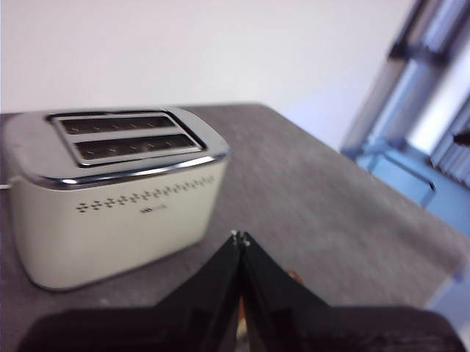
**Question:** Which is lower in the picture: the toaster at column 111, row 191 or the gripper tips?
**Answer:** the gripper tips

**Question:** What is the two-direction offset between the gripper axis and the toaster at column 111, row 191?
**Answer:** 5.2 inches to the left, 2.5 inches down

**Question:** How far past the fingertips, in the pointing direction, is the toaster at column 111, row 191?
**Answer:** 7.9 inches

